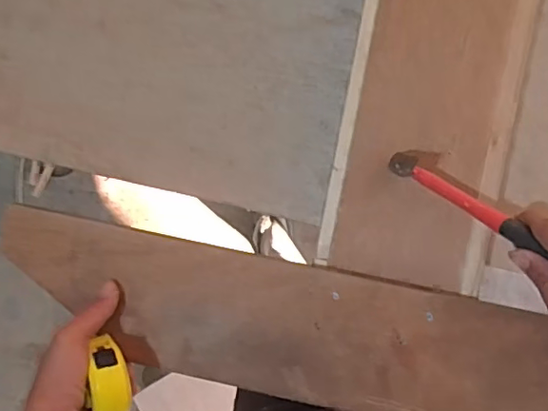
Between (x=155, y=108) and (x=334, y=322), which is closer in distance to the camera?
(x=334, y=322)

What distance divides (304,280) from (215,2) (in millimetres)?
308

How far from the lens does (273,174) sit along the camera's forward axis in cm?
57.0

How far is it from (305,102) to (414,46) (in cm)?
12.8

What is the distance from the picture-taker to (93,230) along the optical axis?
0.502 meters

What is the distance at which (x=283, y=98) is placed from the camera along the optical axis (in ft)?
1.864

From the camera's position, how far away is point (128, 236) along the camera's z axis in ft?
1.633

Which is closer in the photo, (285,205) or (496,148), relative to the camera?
(496,148)

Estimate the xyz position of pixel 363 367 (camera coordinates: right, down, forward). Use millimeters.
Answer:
(80, 144, 480)

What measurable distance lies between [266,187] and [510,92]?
0.817 feet

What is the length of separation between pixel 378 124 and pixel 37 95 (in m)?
0.388

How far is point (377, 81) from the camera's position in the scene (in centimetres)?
48.6

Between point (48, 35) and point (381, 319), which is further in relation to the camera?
point (48, 35)

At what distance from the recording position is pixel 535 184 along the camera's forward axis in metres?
0.507

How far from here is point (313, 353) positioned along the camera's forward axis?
1.596 feet

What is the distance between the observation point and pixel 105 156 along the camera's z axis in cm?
61.7

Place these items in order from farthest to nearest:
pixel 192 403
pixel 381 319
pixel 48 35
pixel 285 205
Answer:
pixel 192 403 → pixel 48 35 → pixel 285 205 → pixel 381 319

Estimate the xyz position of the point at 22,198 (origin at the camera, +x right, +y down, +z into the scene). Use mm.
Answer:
(-716, -19, 1622)

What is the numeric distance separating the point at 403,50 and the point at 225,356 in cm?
31.4

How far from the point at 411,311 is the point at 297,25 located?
12.14 inches

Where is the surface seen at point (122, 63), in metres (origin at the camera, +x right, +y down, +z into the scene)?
(-0.163, -0.153, 0.613)

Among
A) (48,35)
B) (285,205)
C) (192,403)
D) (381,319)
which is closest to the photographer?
(381,319)

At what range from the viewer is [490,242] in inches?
18.88
